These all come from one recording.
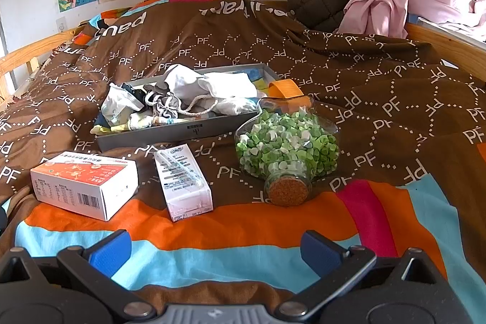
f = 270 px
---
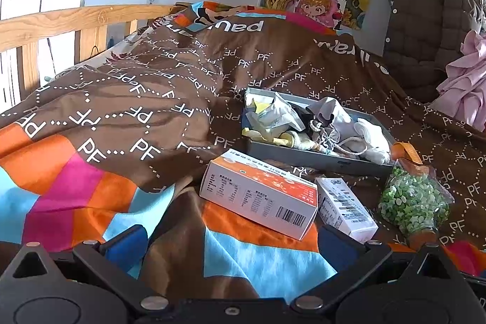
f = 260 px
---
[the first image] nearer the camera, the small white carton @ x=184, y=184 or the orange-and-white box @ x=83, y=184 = orange-and-white box
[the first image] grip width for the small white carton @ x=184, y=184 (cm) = 5
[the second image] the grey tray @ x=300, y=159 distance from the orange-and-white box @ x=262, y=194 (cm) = 16
